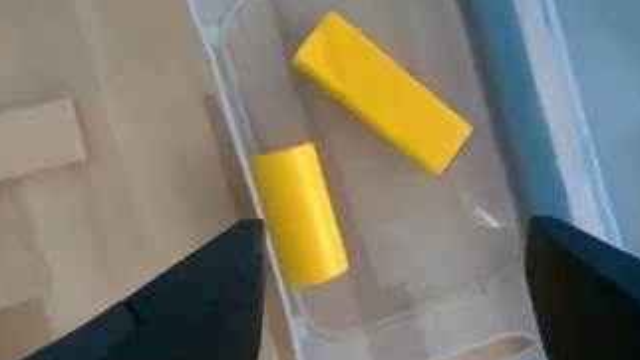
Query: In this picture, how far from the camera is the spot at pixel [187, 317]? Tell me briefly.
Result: I'd estimate 2.9 inches.
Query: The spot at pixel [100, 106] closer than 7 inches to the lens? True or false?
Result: False
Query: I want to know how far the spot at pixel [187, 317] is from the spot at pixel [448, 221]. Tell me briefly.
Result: About 10.8 inches apart.
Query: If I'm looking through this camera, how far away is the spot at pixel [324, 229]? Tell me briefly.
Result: 11.6 inches.
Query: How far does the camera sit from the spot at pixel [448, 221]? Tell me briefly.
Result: 13.2 inches or so.
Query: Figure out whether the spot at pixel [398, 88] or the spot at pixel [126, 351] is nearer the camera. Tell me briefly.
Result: Going with the spot at pixel [126, 351].
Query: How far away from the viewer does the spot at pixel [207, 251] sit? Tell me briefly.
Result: I'd say 3.7 inches.
